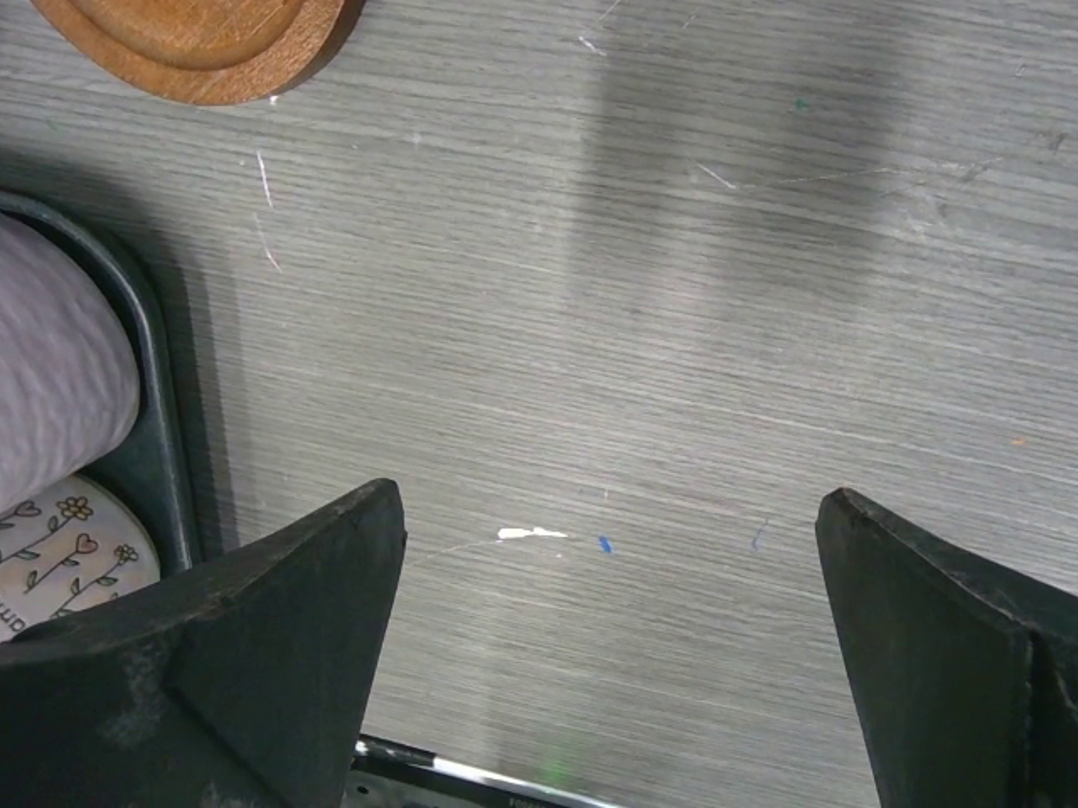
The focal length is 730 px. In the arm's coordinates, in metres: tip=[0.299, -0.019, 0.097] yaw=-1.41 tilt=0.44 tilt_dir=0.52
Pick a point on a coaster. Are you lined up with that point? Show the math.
Coaster: at (58, 556)
Spot straight below the gripper: (657, 346)
Error right in the picture ≈ -0.218 m
Error up in the picture ≈ -0.085 m
Picture right, in the arm's axes = (cos(yaw), sin(yaw)) = (cos(-1.41), sin(-1.41)) = (0.160, -0.987)
Picture up, in the arm's axes = (-sin(yaw), cos(yaw)) = (0.987, 0.160)
Move = error right × picture right + error up × picture up = -0.218 × (0.160, -0.987) + (-0.085) × (0.987, 0.160) = (-0.119, 0.202) m
Target = tip + move = (0.299, -0.019) + (-0.119, 0.202) = (0.180, 0.183) m
Length of the move = √((-0.119)² + 0.202²) = 0.234 m
Lined up (within 0.02 m)? 0.234 ≥ 0.02, so no
